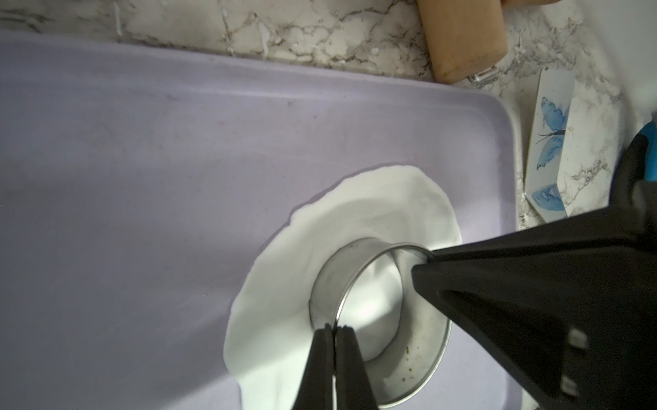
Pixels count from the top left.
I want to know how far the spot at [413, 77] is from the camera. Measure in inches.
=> It's roughly 5.8 inches from the lens.
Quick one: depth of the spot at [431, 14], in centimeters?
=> Its depth is about 13.6 centimeters.
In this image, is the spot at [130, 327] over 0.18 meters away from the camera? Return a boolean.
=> false
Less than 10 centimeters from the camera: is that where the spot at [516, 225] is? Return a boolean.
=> false
